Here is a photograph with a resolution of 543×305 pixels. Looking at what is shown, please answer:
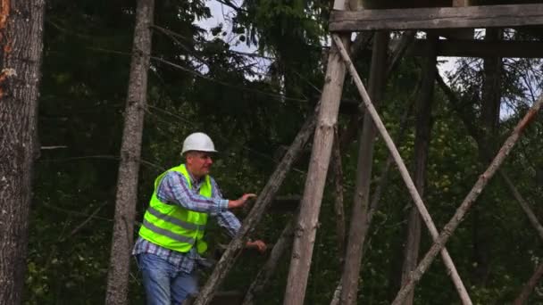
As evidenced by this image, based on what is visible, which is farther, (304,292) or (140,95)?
(140,95)

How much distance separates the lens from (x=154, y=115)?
9.76 m

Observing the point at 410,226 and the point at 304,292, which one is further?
the point at 410,226

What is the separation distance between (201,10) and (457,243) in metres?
4.29

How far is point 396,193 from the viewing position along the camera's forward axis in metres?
13.3

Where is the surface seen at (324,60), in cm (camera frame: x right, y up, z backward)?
(52, 90, -1057)

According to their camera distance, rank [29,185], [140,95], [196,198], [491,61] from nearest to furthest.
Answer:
[196,198]
[29,185]
[140,95]
[491,61]

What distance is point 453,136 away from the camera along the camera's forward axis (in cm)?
1382

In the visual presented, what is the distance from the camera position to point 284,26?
981 centimetres

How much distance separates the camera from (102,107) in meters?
11.3

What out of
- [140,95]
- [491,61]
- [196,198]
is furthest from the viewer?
[491,61]

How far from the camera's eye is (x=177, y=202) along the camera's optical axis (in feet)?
23.4

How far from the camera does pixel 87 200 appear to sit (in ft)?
41.7

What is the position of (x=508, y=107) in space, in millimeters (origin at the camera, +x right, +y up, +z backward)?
(2800, 533, -12766)

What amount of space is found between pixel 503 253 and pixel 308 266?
6.68 metres

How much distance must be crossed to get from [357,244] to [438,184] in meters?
5.40

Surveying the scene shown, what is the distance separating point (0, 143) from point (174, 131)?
625 cm

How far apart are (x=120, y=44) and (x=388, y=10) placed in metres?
4.06

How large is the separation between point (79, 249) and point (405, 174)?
7044 mm

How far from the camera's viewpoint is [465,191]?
43.7ft

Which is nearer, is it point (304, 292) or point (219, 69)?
point (304, 292)

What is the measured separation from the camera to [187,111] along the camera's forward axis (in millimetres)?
14023

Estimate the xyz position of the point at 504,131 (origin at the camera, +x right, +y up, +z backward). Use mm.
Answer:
(2715, 245, -12617)
